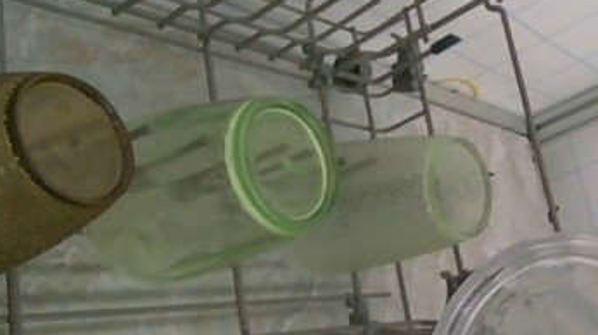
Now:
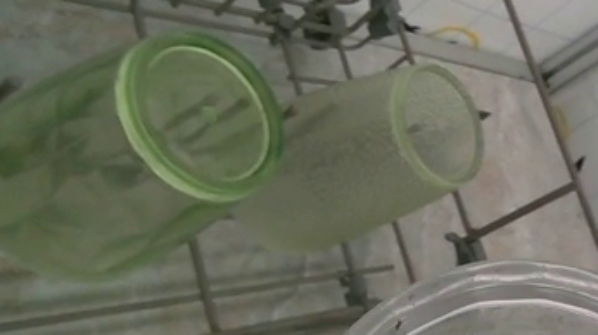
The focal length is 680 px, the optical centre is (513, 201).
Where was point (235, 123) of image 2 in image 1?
[302, 169]
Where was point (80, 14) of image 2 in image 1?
[153, 45]
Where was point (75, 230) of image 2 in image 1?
[165, 243]
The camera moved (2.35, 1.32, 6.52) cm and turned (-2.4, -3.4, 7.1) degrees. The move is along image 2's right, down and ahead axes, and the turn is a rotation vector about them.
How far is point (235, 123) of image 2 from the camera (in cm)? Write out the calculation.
In image 1: (302, 169)
Lens distortion: small
With the camera's turn undone = (302, 169) rotated by (2.4, 3.4, -7.1) degrees = (341, 165)
Disparity in x = 341 - 235 = 106 px
Pixels from centre = 341 - 513 = -172 px
Depth = (focal length * move right - pixels from centre * move ahead) / disparity = (680 * 2.35 - (-172) * 6.52) / 106 = (1598 - (-1121.44)) / 106 = 2719.44 / 106 = 25.7 cm
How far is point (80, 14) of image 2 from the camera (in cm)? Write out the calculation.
In image 1: (153, 45)
Lens distortion: too large to triangulate
Depth: about 36.2 cm
